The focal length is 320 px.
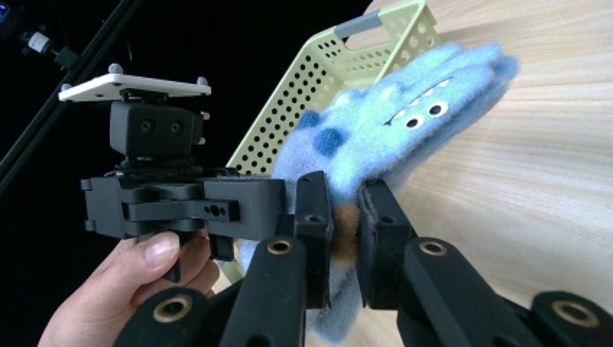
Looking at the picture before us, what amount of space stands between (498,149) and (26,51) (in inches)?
40.52

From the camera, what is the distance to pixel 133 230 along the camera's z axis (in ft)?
0.456

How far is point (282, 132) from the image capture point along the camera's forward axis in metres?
0.440

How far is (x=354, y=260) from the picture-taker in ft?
0.292

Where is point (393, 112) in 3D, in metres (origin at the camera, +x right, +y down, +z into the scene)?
(0.025, -0.018, 0.091)

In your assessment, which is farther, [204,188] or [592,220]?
[592,220]

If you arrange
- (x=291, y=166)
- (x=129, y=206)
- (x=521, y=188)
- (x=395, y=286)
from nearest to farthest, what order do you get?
1. (x=395, y=286)
2. (x=291, y=166)
3. (x=129, y=206)
4. (x=521, y=188)

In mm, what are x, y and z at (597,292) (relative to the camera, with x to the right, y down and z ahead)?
(148, 60, 158)

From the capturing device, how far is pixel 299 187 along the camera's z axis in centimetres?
9.3

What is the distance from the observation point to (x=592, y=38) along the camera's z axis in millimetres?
228

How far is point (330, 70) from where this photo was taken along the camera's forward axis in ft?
1.491

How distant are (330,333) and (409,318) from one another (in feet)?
0.124

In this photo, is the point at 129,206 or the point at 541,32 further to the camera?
the point at 541,32

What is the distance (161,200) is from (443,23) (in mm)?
374

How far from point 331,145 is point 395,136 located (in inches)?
1.00

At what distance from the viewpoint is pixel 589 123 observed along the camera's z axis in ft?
0.657

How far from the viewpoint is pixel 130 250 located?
0.155 m

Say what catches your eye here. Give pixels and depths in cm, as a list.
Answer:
- basket (318,80): 45.5 cm
